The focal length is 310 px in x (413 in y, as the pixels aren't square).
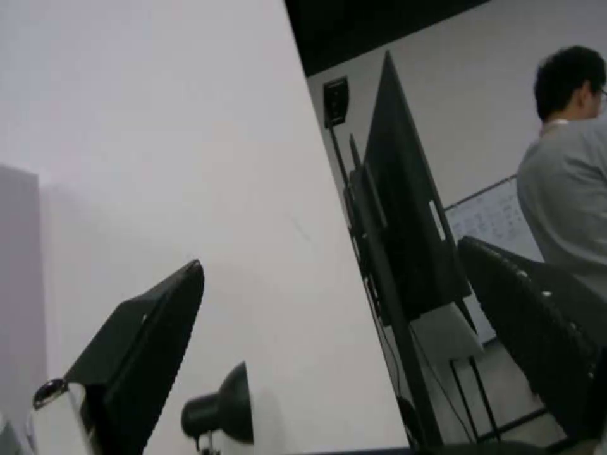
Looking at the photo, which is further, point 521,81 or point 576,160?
point 521,81

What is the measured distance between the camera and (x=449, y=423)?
296.1cm

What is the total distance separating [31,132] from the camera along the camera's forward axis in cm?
101.0

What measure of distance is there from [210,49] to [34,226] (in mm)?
668

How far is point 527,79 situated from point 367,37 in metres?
1.618

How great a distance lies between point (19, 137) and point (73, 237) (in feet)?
1.187

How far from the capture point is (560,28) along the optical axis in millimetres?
3116

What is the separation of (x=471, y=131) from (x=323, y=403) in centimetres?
291.9

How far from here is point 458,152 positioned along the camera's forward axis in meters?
2.942

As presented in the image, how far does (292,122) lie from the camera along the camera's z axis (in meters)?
0.942

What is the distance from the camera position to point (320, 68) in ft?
10.829

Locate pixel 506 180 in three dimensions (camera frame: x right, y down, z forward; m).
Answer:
(1.822, -0.335, 2.728)

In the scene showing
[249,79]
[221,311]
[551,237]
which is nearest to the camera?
[221,311]

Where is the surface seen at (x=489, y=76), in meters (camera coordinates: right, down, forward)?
(1.889, -1.174, 3.084)

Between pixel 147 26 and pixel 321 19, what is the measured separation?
2530 mm

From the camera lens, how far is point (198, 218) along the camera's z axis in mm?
901

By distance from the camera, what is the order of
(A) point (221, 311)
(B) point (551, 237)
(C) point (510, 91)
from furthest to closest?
(C) point (510, 91) → (B) point (551, 237) → (A) point (221, 311)

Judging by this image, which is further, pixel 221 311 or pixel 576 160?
pixel 576 160

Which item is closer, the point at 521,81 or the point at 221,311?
the point at 221,311

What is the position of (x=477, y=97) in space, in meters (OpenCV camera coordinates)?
(1.738, -0.997, 3.048)

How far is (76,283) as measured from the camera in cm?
88.6

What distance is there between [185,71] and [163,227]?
40.8cm

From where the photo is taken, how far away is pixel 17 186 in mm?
857
